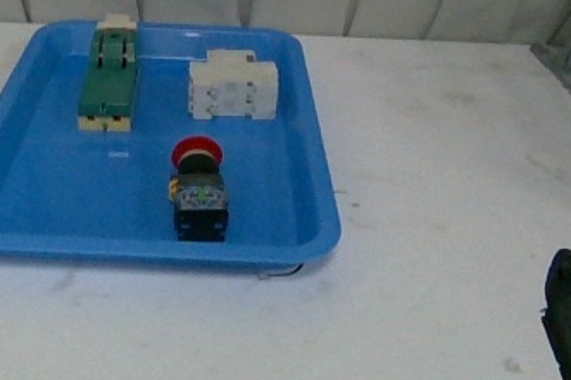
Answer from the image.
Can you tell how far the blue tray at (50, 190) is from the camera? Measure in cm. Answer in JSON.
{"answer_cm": 51.6}
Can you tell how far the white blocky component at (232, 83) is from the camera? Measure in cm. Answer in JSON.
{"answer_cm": 59.2}
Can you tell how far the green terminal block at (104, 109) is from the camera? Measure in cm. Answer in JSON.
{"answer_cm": 57.3}
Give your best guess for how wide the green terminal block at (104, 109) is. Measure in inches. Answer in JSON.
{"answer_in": 1.6}
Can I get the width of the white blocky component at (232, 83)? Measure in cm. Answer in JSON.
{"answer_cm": 7.6}
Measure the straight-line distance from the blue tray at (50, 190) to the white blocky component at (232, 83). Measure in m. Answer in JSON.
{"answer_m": 0.179}
